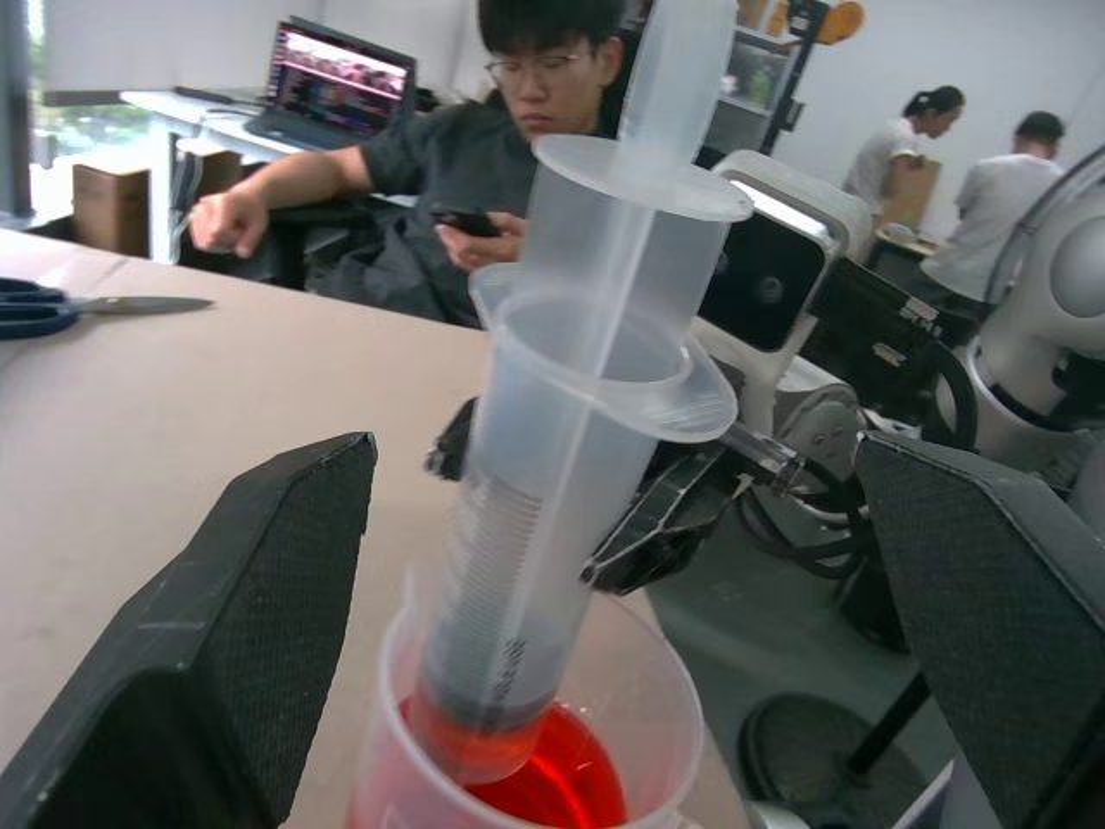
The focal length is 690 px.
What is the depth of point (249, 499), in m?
0.07
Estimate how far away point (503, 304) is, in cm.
12.5
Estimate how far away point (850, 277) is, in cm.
18.5
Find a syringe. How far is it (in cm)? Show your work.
Location: (599, 375)
Opposite edges: (492, 375), (735, 412)
Apparent span = √((735 − 492)² + (412 − 375)²) = 246 px
True span ≈ 4.8 cm
Distance = focal length × true span ÷ apparent span = 690 × 4.8 ÷ 246 = 13.5 cm
